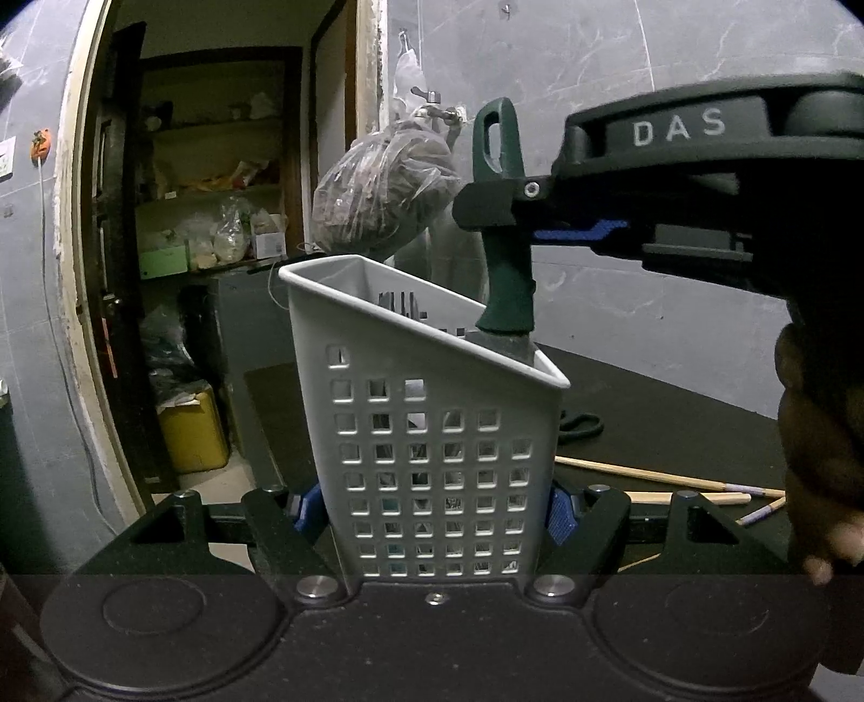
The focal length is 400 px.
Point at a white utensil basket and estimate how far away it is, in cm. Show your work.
Position in the image: (426, 432)
Opposite edges: (311, 442), (563, 397)
Apparent span = sqrt((563 - 311)^2 + (442 - 397)^2) = 256 px
True span: about 6.9 cm
Depth = focal length * true span / apparent span = 400 * 6.9 / 256 = 10.8 cm
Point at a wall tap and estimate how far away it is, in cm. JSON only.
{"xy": [432, 110], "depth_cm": 68.7}
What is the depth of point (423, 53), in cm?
76.8
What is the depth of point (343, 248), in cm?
64.7
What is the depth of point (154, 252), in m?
1.46
